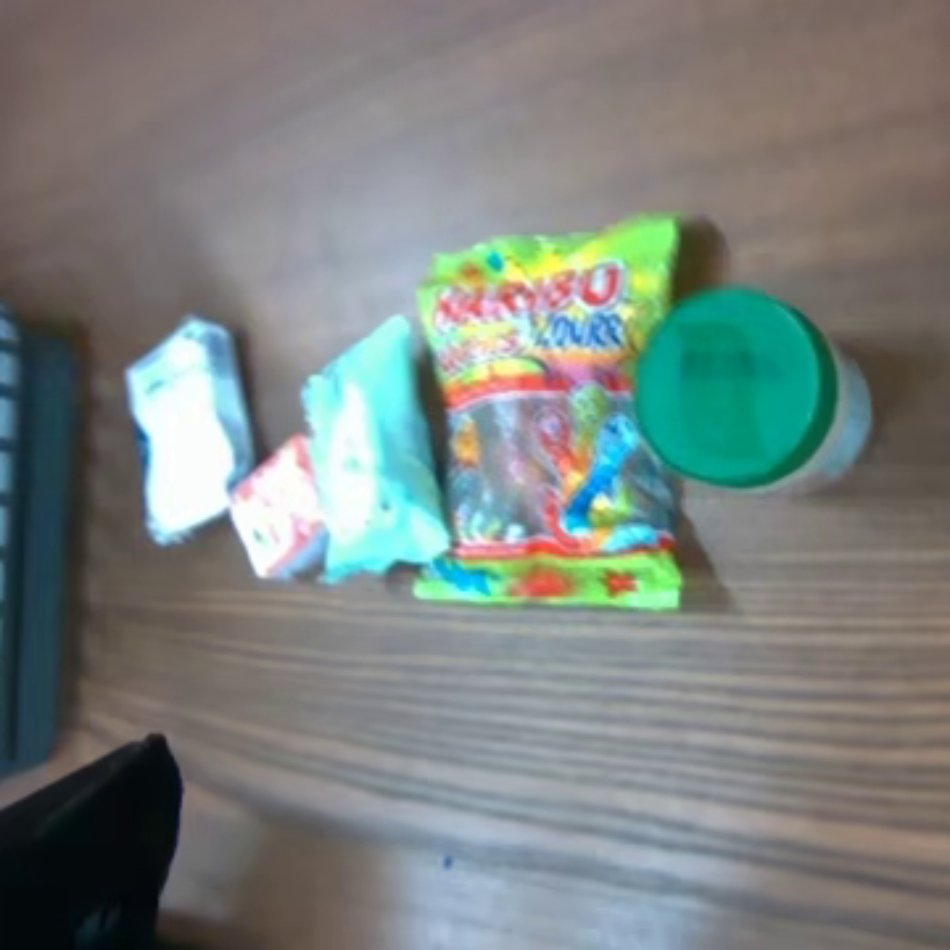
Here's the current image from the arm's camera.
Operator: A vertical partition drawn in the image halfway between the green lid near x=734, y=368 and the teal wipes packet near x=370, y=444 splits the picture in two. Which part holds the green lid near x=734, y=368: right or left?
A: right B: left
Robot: A
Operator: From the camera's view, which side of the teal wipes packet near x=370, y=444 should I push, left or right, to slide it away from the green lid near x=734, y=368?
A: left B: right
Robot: B
